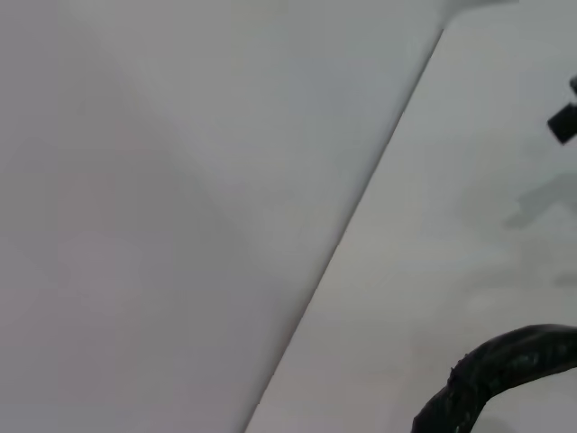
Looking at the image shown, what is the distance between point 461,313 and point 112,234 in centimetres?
25.4

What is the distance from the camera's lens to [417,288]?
438 mm

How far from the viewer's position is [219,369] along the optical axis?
40.3 cm

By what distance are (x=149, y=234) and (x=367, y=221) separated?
24.0 cm

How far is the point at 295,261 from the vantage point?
469 millimetres

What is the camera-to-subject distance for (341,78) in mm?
498

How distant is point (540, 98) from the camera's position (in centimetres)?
51.0

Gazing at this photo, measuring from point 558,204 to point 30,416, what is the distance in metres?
0.390

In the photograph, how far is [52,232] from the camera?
0.285 metres

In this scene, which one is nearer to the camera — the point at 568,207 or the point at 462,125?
the point at 568,207

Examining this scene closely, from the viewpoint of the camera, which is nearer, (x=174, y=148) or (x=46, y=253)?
(x=46, y=253)

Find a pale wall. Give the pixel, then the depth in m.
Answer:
(180,180), 0.354 m

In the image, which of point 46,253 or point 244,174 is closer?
point 46,253

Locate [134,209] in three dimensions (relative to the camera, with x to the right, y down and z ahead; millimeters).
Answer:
(-88, -5, 327)

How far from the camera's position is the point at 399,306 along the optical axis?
435mm

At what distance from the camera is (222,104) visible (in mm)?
378

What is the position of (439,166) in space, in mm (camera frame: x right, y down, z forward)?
(146, -49, 513)

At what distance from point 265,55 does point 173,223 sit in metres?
0.148
